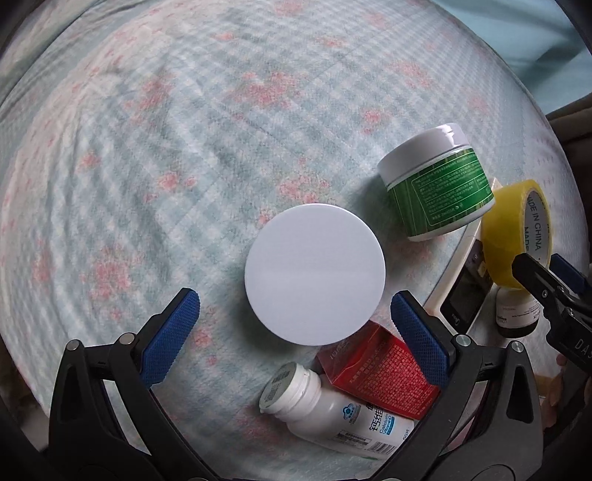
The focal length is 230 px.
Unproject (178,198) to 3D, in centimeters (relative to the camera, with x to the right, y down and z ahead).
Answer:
(-7.9, -1.9, 13.8)

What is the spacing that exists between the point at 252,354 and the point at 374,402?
0.268ft

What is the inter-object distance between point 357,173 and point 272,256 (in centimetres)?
9.1

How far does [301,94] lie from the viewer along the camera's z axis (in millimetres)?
159

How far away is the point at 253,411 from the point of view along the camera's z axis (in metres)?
0.121

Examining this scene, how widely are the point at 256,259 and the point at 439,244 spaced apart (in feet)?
0.468

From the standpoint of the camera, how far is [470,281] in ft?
0.458

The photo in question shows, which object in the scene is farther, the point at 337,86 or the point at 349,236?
the point at 337,86

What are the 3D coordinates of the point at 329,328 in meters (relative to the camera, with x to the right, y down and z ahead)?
(0.015, 0.047, 0.099)

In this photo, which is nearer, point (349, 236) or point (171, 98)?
point (349, 236)

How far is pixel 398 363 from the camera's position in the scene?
10.3 centimetres

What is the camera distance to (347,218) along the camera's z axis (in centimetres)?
10.6

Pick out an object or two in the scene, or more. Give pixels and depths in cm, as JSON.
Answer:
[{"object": "white pill bottle", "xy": [333, 414], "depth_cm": 9.2}, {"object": "green-labelled jar", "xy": [436, 184], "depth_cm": 10.3}, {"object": "red box", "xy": [385, 373], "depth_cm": 10.1}, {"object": "white-lidded jar", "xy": [315, 274], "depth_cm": 10.1}]

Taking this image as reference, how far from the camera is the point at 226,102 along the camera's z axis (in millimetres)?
152

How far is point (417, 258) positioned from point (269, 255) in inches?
4.54

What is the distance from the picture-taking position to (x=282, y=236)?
10.2 cm

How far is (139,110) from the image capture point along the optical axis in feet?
0.465
